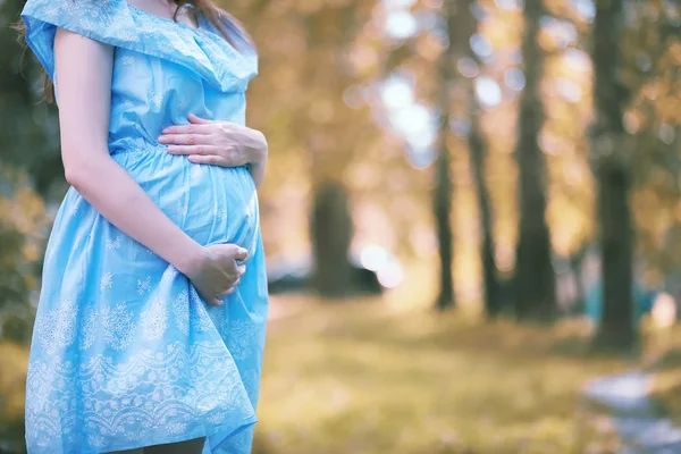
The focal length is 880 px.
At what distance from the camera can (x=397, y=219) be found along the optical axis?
73.1 feet

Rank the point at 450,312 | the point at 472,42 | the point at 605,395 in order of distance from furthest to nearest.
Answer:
the point at 450,312
the point at 472,42
the point at 605,395

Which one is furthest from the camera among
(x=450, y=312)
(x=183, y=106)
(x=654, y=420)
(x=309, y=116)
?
(x=450, y=312)

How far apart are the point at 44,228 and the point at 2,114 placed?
6.85 ft

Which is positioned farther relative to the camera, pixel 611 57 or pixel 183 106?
pixel 611 57

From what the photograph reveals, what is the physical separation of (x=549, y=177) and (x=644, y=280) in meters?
2.50

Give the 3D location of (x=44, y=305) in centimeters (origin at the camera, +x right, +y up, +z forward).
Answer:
(-64, -17, 191)

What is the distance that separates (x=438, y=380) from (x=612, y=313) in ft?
8.67

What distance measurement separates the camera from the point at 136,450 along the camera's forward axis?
1.88m

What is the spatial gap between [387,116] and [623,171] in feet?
17.2

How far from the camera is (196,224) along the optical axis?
6.34ft

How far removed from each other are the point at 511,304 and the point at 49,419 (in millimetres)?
13063

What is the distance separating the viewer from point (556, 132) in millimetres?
12766

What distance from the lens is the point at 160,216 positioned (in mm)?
1850

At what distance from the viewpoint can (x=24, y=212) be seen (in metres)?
4.94

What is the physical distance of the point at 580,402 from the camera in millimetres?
6945

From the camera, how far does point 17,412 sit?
4.45 m

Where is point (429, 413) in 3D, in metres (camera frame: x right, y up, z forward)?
(0.68, -1.42, 6.68)

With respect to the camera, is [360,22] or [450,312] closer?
[360,22]

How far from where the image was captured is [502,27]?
46.9 ft

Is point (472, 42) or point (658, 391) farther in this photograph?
point (472, 42)

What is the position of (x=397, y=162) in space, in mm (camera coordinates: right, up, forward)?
(1139, 1274, 17500)

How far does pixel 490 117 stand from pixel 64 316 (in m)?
13.7
